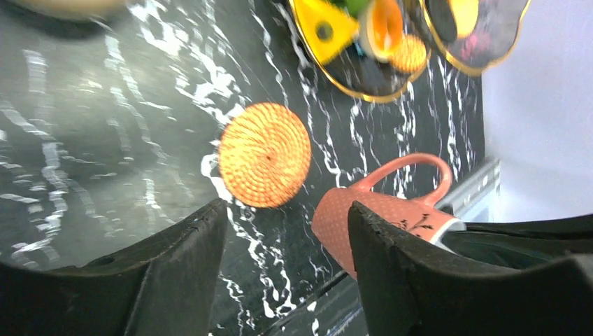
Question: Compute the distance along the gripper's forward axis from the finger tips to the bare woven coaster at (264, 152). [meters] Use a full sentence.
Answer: To be level with the bare woven coaster at (264, 152), the gripper must still advance 0.130 meters.

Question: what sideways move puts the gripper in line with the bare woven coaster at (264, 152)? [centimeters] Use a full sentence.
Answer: The lateral offset of the bare woven coaster at (264, 152) from the gripper fingertips is 2.5 centimeters to the left.

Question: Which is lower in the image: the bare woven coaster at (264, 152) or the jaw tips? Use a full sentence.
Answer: The jaw tips are lower in the image.

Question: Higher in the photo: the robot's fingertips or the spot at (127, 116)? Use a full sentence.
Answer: The spot at (127, 116) is higher in the photo.

